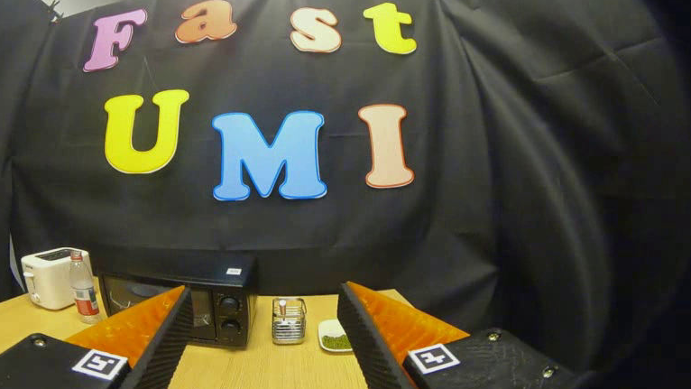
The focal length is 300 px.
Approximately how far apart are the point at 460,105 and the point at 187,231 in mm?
1041

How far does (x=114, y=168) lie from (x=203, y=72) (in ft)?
1.56

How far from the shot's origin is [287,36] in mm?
856

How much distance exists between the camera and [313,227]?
2.809ft

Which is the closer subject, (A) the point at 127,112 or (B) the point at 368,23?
(A) the point at 127,112

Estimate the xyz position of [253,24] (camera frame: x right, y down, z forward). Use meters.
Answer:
(-0.285, -0.689, 0.830)

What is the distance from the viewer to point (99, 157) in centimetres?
68.5

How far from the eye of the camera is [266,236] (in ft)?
2.71

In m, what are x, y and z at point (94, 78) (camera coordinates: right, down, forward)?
(-0.880, -0.477, 0.667)

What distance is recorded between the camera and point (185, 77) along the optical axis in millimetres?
767

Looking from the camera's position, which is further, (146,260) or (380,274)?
(380,274)

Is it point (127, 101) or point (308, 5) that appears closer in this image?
point (127, 101)

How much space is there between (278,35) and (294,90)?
26.0 cm

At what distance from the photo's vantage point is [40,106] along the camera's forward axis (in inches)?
23.20

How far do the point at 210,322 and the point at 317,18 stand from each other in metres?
1.13

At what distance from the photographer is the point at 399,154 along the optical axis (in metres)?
0.92

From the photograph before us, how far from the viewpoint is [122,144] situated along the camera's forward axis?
70.9 centimetres

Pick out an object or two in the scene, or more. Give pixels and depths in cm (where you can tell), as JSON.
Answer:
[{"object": "oven", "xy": [189, 303]}, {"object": "toaster", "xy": [51, 276], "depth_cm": 41.0}, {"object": "small metal rack", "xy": [289, 319], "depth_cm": 58.0}]
